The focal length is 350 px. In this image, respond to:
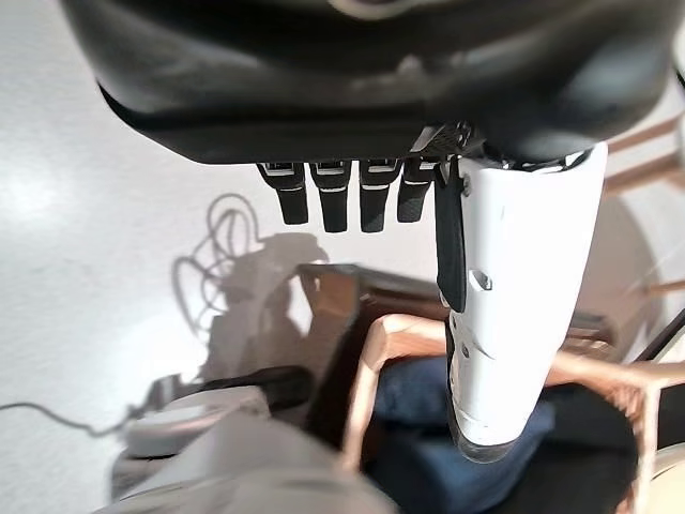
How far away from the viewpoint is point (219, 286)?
0.557 metres

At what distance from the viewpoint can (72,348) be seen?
487mm

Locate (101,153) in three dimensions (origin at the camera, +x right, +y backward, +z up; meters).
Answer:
(-0.396, -0.549, 0.156)

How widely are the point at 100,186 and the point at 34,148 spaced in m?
0.107

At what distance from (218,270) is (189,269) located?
4.3 centimetres

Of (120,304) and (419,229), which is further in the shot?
(419,229)

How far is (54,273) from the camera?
49.7cm

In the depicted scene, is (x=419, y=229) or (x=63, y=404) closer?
(x=63, y=404)

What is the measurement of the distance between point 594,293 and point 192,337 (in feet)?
2.842

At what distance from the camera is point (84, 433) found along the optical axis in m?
0.476

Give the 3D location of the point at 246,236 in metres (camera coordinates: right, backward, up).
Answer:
(-0.178, -0.589, 0.027)

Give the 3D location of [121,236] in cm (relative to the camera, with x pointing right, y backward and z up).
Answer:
(-35.2, -53.1, 2.4)

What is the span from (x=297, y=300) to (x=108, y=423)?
1.017 feet

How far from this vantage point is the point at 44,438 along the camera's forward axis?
0.467 m

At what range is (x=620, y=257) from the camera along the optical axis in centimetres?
87.7

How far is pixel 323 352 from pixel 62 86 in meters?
0.605

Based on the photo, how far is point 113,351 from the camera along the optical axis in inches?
19.67

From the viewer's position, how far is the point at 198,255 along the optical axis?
1.831 feet

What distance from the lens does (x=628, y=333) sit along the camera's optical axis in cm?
82.0

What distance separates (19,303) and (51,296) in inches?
1.52
